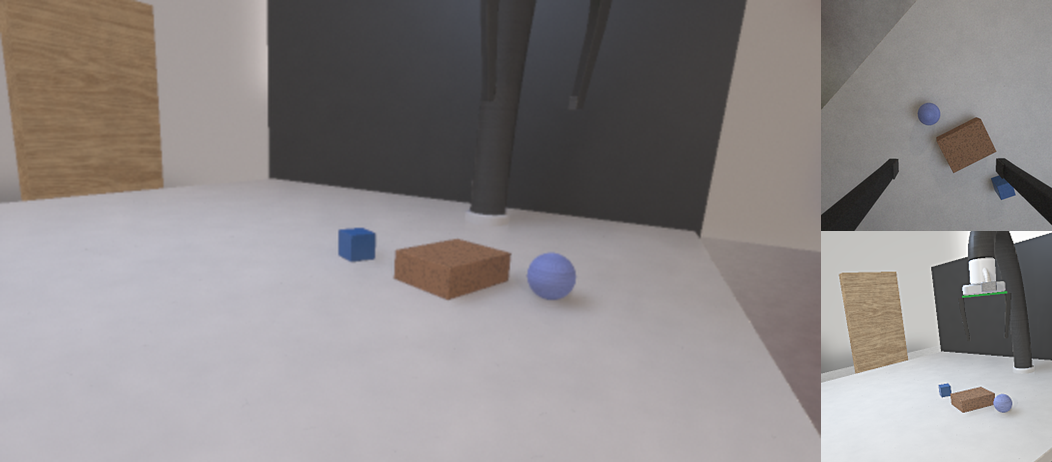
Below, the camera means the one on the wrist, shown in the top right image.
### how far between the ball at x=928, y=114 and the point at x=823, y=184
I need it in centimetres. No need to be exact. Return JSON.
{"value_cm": 34}

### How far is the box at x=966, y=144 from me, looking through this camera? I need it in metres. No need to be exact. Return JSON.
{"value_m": 0.31}

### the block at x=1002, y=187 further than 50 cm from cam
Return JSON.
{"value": false}

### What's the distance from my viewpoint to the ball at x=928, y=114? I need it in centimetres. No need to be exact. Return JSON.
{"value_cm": 29}

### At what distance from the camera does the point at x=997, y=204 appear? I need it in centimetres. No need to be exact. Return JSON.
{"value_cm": 37}

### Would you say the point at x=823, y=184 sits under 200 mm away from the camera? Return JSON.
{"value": false}

